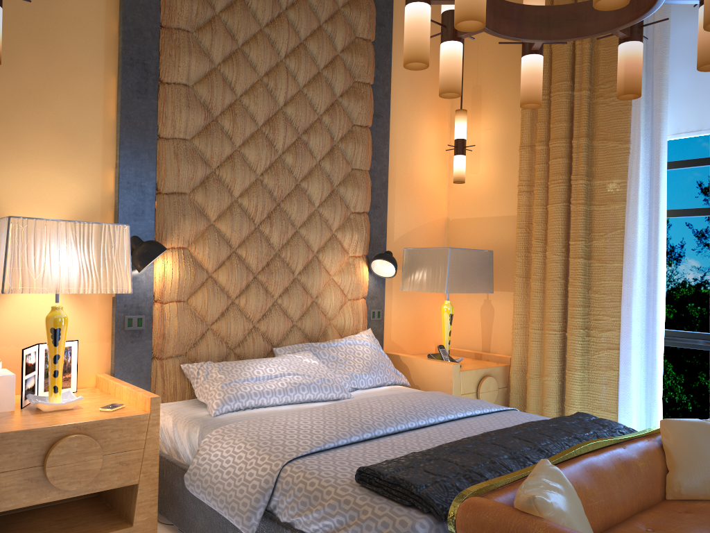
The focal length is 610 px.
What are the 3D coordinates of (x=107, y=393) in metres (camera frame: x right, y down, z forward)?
(-1.20, 0.55, 3.00)

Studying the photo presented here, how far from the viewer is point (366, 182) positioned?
13.7 ft

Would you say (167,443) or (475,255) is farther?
(475,255)

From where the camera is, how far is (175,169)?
10.7 feet

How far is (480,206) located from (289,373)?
2.11 metres

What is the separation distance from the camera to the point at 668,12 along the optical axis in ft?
11.6

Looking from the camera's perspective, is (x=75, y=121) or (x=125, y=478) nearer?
(x=125, y=478)

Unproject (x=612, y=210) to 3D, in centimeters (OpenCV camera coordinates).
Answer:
(154, -41, 368)

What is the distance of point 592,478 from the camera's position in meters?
2.15

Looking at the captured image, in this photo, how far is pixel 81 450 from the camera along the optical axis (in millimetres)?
2400

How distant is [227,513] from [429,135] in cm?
328

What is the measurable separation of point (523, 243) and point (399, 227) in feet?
2.99

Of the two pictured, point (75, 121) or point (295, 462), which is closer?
point (295, 462)

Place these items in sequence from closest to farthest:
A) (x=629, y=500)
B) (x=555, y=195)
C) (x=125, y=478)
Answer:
(x=629, y=500), (x=125, y=478), (x=555, y=195)

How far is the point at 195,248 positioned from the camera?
11.1 feet

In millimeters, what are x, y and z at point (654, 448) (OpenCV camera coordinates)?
(1223, 689, 2507)

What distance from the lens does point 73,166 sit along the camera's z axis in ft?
9.96

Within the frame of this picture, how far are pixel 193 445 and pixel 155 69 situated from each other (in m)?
1.94

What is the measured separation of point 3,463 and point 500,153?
362cm

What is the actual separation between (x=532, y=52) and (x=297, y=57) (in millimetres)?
1746

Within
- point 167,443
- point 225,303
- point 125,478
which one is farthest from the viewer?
point 225,303

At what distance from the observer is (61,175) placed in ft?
9.85

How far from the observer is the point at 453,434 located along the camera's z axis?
105 inches
